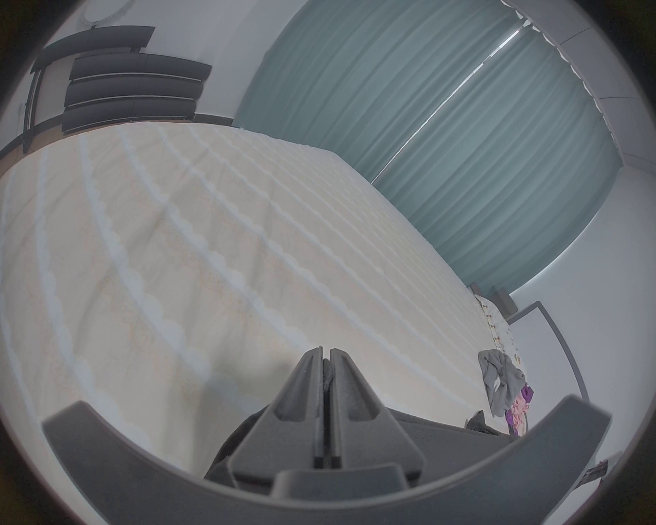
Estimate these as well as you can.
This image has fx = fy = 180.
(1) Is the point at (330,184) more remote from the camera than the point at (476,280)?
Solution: No
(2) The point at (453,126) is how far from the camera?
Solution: Approximately 0.953 metres
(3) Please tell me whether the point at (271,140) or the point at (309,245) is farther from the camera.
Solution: The point at (271,140)
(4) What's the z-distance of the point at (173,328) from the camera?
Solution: Approximately 0.106 metres
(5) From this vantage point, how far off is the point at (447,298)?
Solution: Approximately 0.579 metres
